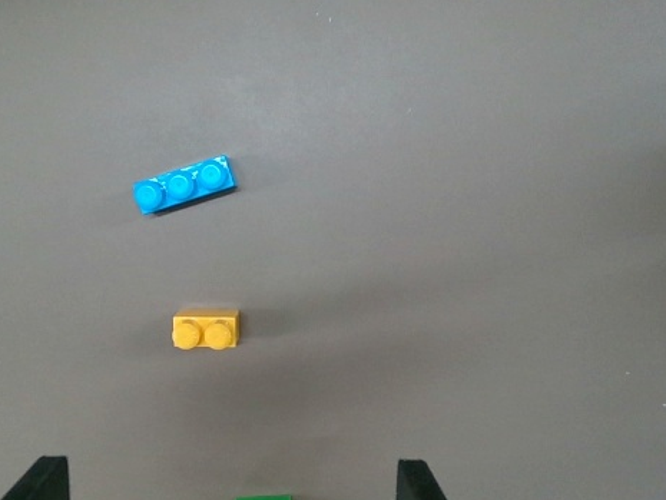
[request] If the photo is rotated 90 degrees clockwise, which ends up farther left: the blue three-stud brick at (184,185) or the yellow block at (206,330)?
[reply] the yellow block
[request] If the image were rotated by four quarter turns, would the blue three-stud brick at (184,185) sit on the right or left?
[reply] left
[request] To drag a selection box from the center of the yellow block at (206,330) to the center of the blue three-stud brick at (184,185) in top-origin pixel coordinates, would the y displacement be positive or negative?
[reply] negative
